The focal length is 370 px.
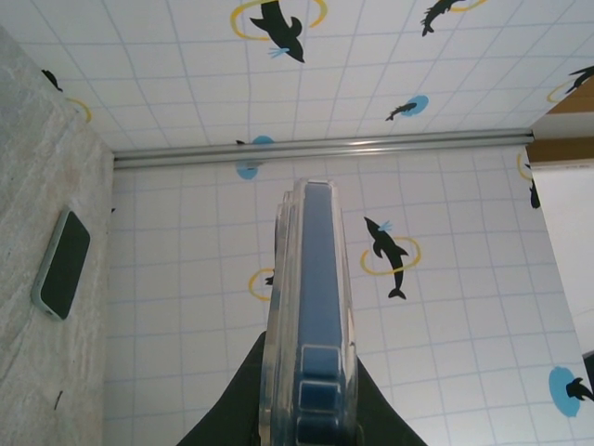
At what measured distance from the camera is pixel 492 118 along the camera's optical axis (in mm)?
803

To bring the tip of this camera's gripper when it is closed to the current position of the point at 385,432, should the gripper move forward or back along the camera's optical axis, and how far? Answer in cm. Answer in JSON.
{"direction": "back", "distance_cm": 4.2}

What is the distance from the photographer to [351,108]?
2.327 ft

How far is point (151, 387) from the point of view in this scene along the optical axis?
67.8 centimetres

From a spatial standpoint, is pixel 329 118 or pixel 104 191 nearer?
pixel 104 191

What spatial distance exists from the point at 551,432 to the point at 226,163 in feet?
2.832

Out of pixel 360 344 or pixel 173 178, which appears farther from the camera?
pixel 173 178

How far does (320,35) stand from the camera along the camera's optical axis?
0.524m

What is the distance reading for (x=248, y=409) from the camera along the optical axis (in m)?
0.060

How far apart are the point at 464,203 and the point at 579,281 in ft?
2.557

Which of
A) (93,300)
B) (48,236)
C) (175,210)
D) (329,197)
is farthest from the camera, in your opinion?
(175,210)

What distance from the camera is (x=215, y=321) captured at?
2.370 feet

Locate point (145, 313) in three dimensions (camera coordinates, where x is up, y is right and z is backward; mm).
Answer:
(-175, -298, -715)

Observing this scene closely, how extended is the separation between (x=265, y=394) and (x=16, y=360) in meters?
0.473

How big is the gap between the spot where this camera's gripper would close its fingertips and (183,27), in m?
0.512

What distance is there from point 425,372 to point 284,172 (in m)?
0.512

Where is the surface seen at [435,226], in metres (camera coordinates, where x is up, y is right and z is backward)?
(-0.003, 0.312, -0.812)

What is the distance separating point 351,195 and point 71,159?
53.8 centimetres

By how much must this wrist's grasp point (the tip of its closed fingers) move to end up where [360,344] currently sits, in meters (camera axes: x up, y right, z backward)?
(-0.208, 0.129, -0.638)

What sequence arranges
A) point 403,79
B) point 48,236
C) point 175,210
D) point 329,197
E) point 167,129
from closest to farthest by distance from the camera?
point 329,197 → point 48,236 → point 403,79 → point 167,129 → point 175,210

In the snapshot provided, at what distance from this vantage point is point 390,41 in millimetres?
549

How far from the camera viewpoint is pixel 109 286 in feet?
2.371

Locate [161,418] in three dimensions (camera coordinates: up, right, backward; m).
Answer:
(-0.357, -0.247, -0.665)

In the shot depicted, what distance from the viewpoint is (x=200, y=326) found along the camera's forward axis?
0.717 metres

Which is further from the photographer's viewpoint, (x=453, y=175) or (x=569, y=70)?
(x=453, y=175)

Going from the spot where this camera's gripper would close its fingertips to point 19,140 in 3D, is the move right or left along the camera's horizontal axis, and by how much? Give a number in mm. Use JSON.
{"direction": "left", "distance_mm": 337}

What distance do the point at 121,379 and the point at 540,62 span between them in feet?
3.130
